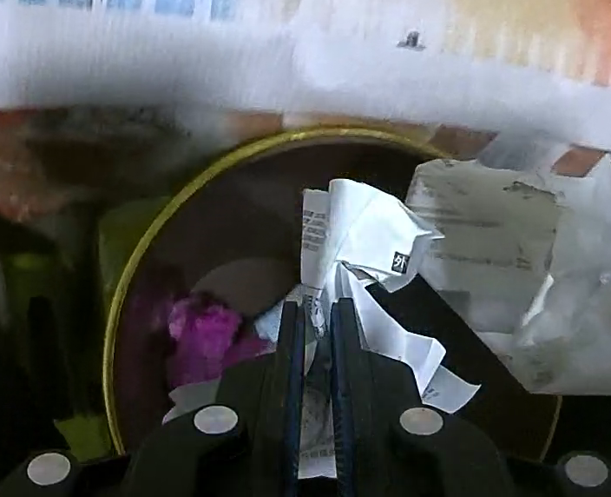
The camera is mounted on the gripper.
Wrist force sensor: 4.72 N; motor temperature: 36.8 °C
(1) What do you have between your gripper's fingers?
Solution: I'm holding a crumpled piece of white printed paper.
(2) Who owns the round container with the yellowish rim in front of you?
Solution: I can't tell from the photo.
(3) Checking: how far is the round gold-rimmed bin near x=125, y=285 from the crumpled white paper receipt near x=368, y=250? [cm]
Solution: 13.0 centimetres
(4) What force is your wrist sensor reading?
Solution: 4.72 N
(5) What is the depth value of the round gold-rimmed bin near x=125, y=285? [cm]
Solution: 22.4 centimetres
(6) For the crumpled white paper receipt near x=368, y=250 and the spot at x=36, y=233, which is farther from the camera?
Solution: the spot at x=36, y=233
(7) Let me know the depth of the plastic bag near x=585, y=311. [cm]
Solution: 16.7 centimetres
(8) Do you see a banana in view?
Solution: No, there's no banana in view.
